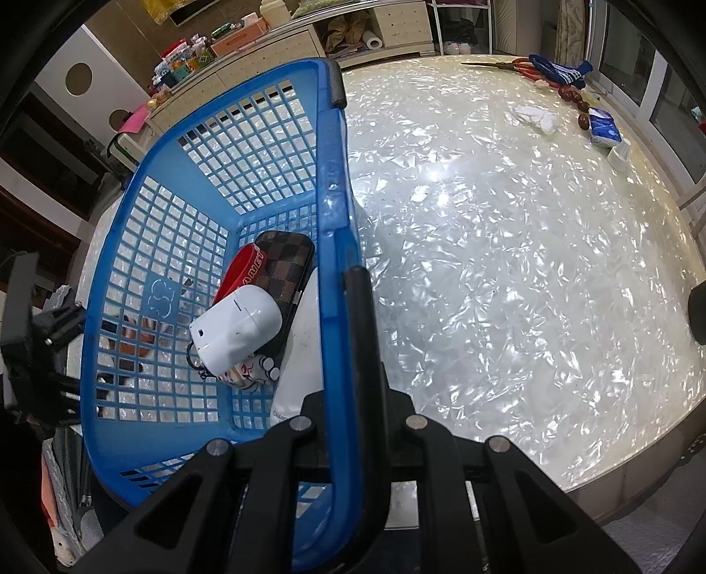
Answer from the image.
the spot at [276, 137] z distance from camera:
189 mm
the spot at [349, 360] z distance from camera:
67 mm
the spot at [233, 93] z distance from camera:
145 mm
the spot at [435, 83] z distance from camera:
283 mm
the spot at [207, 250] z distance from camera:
234 mm
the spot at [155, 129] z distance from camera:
1138 mm
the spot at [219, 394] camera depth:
208 mm
